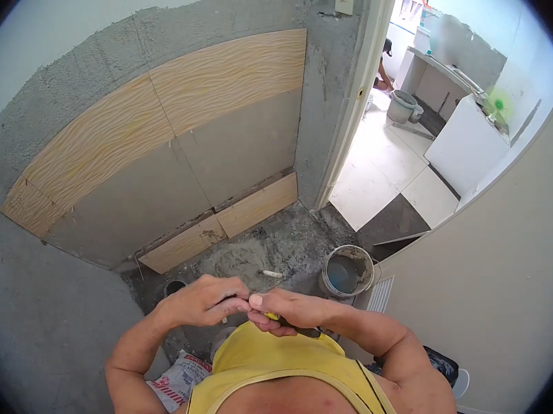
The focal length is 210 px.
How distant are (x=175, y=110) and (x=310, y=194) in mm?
1068

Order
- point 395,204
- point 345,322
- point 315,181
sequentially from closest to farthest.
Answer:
point 345,322
point 315,181
point 395,204

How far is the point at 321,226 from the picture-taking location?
1584 millimetres

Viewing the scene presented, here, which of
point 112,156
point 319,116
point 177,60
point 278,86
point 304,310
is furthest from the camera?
point 319,116

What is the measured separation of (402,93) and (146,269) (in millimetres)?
3271

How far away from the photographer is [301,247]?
5.042ft

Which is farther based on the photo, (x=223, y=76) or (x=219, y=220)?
(x=219, y=220)

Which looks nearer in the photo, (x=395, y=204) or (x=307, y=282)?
(x=307, y=282)

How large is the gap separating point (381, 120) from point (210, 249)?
2301 mm

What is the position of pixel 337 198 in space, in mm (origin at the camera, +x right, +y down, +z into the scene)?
(465, -64, 1588)

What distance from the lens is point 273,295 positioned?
0.271 metres

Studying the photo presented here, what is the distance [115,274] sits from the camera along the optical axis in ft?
3.817

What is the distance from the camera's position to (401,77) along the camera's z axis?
2.477 m

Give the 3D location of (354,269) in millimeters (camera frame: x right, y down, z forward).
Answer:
(565, 451, 1423)

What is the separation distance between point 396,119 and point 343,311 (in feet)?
8.200

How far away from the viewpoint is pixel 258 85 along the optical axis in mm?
768

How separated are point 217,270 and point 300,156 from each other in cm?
95.8

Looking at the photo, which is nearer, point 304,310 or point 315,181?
point 304,310

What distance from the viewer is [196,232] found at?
52.46 inches

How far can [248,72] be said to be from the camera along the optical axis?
0.675m

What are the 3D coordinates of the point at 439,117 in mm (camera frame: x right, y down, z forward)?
(2838, -1559, 2629)

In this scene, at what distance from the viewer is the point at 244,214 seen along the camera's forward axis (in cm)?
141.9

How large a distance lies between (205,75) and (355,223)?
1357 mm
